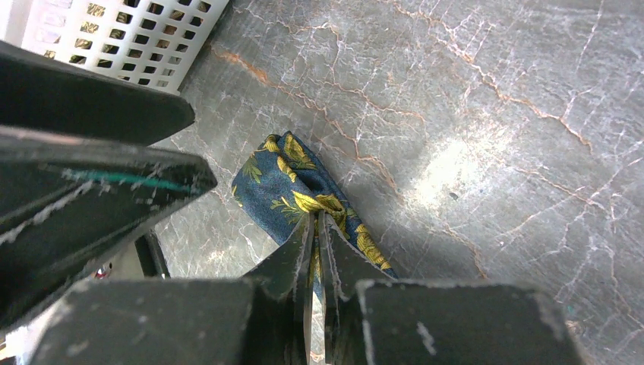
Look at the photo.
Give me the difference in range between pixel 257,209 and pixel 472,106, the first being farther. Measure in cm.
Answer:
3.3 cm.
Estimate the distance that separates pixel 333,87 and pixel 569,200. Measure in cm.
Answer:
Approximately 10.9 cm.
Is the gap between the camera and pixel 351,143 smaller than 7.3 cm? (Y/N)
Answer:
N
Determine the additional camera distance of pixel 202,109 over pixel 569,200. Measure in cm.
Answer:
It's 13.0 cm farther away.
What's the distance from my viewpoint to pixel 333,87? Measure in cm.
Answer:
That's 16.4 cm.
